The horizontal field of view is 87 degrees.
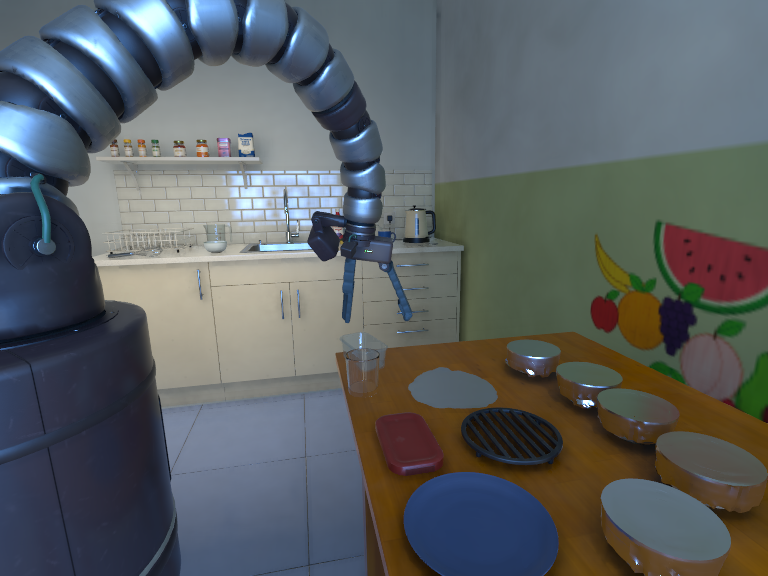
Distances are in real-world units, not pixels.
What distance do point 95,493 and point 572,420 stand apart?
31.13 inches

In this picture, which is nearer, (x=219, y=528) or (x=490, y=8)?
(x=219, y=528)

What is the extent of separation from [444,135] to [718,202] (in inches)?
78.28

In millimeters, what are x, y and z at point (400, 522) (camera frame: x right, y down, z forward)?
(23, 329, 571)

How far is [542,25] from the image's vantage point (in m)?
1.619

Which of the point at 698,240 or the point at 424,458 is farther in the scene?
the point at 698,240

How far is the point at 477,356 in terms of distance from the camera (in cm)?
116.4

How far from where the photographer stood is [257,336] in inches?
93.74

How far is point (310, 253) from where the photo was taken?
2305mm

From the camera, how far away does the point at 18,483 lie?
1.066 feet

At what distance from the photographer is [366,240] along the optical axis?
826 millimetres

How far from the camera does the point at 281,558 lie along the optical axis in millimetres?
1393

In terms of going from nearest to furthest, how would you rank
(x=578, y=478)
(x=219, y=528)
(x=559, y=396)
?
(x=578, y=478), (x=559, y=396), (x=219, y=528)

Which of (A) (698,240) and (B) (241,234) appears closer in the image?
(A) (698,240)

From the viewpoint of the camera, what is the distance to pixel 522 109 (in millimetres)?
1795

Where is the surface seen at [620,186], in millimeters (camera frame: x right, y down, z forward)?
(741, -318, 1276)

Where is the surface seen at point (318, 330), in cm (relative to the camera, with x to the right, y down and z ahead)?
(-39.4, 25.5, 244.8)

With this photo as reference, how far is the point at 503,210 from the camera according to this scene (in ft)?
6.611

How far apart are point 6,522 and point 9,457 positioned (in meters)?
0.055

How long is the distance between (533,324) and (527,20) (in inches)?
50.98

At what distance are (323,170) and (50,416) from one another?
8.689ft

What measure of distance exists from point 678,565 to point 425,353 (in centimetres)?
78.8

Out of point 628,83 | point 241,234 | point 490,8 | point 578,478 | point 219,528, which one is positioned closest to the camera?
point 578,478
